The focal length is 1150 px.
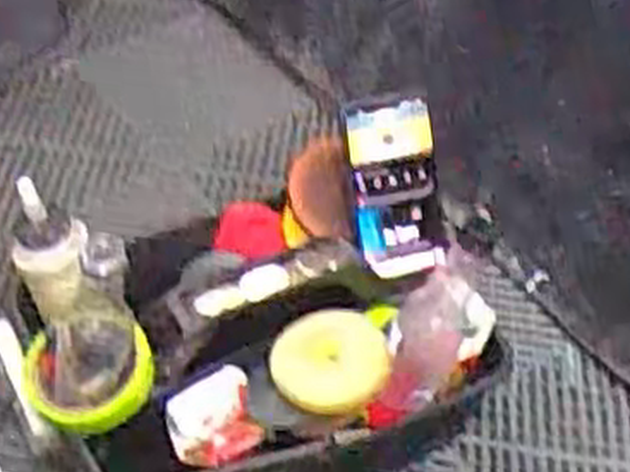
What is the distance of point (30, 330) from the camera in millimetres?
894

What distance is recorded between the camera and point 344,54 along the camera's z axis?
1.26 meters

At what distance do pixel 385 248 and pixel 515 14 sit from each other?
260mm

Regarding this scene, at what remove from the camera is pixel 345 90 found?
1.28m

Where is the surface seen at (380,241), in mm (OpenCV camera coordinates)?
(54, 4, 955)

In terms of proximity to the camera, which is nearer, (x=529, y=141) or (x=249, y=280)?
(x=249, y=280)

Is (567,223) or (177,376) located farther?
(567,223)

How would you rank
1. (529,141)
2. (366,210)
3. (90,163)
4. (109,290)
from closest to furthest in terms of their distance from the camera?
(109,290), (366,210), (529,141), (90,163)

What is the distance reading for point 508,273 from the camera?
114.2cm

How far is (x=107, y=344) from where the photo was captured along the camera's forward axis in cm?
85.4

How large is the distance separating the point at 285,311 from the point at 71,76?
1.752 feet

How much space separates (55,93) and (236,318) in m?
0.52

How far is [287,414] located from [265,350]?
0.05 m

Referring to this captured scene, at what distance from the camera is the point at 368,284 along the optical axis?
957 mm

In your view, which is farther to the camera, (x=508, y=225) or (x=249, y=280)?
(x=508, y=225)

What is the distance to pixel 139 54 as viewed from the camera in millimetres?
1305

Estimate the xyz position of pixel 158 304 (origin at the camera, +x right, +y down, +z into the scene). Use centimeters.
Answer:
(-12.0, 5.3, 87.7)

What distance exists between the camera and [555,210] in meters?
1.08

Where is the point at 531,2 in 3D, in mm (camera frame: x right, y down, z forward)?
(192, -207, 1031)

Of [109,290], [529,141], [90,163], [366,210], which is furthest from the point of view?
[90,163]

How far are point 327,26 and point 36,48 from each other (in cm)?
33.0

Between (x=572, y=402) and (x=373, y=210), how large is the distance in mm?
309

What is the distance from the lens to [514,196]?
111.5 centimetres
